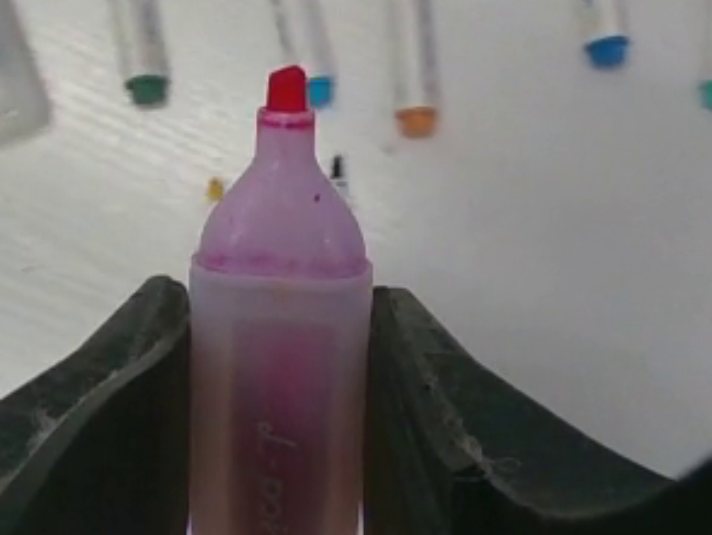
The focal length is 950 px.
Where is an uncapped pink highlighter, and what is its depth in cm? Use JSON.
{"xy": [282, 415], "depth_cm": 11.5}
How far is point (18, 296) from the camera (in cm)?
29.0
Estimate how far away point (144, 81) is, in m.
0.283
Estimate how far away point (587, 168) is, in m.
0.283
